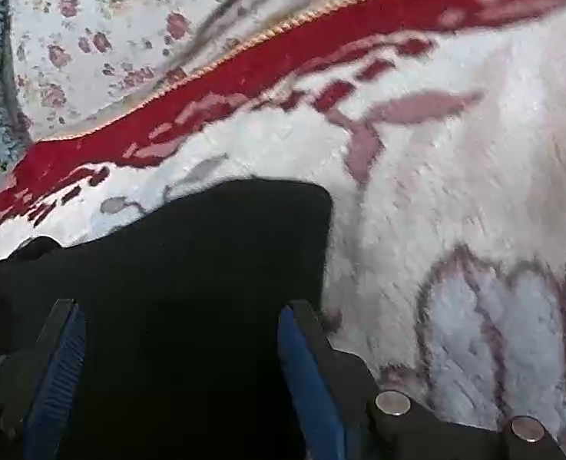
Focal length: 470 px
Relative to the camera, the spot at pixel (474,343) sits at a depth of 0.14 m.
In this image, the depth of the spot at pixel (153,12) is roughly 0.39 m.
The segment joining the spot at pixel (176,93) and the spot at pixel (545,321) has a length of 0.37 m.
Of the two, the spot at pixel (415,415) and the spot at pixel (176,93), the farther is the spot at pixel (176,93).
